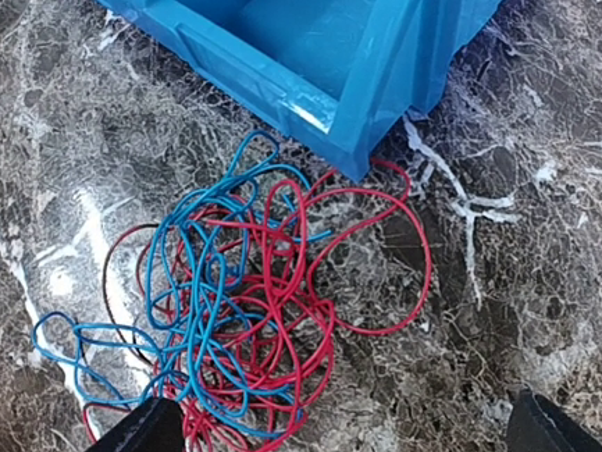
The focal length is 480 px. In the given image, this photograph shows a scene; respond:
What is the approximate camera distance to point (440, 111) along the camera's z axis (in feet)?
0.780

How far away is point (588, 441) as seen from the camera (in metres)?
0.069

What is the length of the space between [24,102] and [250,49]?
0.194m

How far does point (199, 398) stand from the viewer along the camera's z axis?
0.671 feet

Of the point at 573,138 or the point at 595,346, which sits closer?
the point at 595,346

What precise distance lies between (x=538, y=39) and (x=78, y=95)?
0.291 meters

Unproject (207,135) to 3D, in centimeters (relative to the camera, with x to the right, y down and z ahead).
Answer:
(-5.1, -4.9, 25.4)

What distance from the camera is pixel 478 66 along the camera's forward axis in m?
0.243

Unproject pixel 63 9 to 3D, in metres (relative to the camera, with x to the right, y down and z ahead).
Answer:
(-0.190, -0.163, 0.315)

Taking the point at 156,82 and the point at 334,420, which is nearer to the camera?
the point at 334,420

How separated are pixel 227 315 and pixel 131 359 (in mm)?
56

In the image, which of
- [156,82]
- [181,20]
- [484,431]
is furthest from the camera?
[156,82]

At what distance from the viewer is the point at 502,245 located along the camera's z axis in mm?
211

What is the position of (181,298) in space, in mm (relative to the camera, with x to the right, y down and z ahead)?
(-58, 36, 227)

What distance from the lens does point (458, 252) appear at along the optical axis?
0.702ft

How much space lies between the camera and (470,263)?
0.693 ft

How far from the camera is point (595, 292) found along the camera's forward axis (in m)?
0.196

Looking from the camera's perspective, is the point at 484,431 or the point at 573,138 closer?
the point at 484,431

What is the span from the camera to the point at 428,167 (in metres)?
0.229

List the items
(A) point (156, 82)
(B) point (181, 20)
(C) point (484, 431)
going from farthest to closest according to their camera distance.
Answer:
(A) point (156, 82)
(B) point (181, 20)
(C) point (484, 431)

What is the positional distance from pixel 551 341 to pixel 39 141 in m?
0.313

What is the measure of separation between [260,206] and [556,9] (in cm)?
22.0
